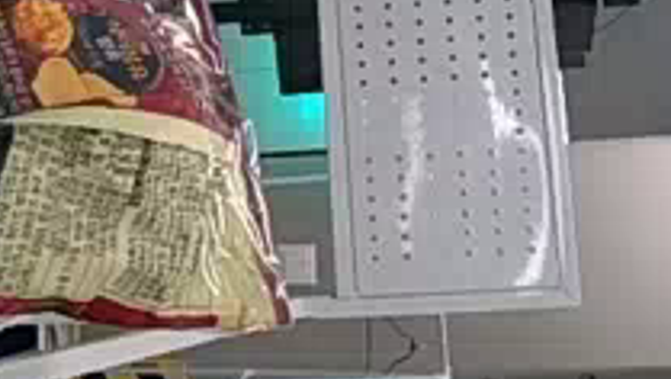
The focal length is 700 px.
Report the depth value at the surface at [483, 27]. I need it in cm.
59.2 cm
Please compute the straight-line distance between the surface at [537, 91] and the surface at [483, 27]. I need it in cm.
6.9 cm
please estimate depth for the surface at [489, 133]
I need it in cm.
58.8 cm
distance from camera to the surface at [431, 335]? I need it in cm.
211.3 cm
